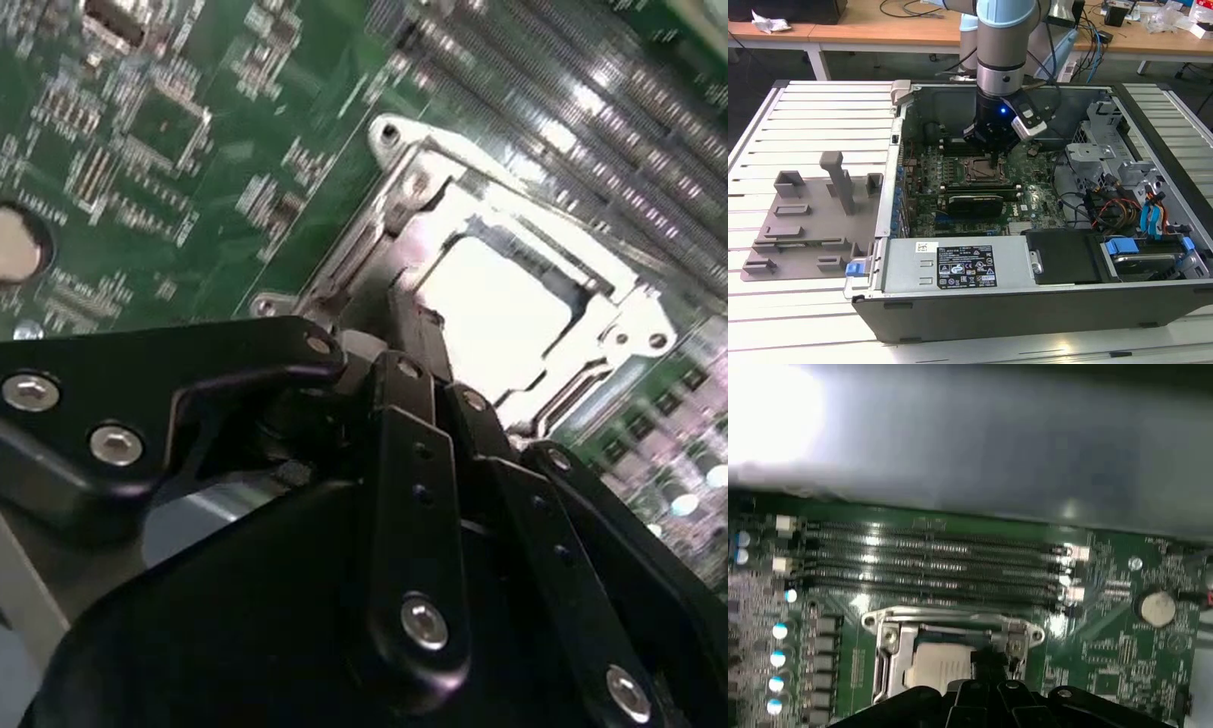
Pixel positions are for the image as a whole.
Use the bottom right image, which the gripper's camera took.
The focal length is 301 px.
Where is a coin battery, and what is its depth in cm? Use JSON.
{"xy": [1158, 607], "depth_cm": 17.0}
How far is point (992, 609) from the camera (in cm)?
17.0
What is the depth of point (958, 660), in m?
0.164
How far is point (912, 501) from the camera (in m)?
0.166
